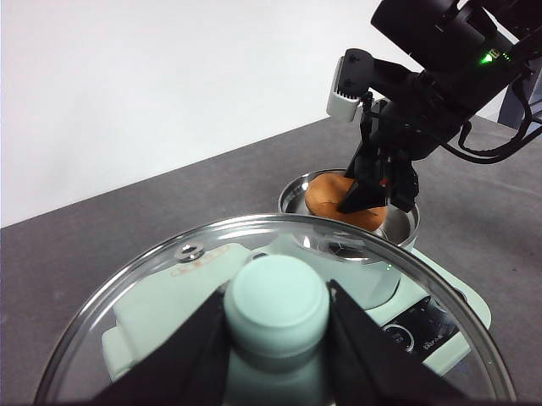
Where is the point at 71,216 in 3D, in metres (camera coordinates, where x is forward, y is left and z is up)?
(0.650, 0.346, -0.021)

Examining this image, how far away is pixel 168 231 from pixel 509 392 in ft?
1.80

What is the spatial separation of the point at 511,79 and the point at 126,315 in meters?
0.32

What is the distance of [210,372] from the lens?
84 millimetres

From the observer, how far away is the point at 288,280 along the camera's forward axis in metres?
0.11

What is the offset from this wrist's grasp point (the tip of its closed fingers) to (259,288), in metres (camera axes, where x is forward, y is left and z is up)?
(-0.016, 0.006, 0.006)

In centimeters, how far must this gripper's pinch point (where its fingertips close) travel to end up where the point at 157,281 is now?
6.1

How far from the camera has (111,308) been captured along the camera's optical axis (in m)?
0.15

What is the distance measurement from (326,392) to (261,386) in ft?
0.06

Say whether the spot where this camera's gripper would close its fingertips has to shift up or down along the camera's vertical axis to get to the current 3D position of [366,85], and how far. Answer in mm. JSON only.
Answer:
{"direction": "up", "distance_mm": 134}

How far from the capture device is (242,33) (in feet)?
2.33

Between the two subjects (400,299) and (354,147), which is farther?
(354,147)

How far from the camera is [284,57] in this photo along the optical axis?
79.4cm

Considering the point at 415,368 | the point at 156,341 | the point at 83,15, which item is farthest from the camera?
the point at 83,15

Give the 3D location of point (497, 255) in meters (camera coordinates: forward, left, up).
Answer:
(0.573, -0.326, -0.077)

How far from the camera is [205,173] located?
0.75 metres

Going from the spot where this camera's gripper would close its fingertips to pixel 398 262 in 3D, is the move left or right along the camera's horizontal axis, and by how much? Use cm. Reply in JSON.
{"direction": "right", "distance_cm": 5.2}

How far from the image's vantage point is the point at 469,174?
0.75m

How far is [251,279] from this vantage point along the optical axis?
0.361 ft

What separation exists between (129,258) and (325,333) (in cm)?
52.6

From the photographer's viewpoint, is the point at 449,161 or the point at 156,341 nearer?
the point at 156,341

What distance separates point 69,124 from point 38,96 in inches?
2.33

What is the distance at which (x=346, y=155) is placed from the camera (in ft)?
2.65

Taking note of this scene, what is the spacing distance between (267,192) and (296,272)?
0.59 m

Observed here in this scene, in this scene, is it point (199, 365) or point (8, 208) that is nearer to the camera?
point (199, 365)

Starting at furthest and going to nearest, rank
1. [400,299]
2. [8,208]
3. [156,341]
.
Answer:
[8,208] > [400,299] > [156,341]

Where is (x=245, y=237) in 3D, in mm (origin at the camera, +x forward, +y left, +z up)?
(184, 15, -16)
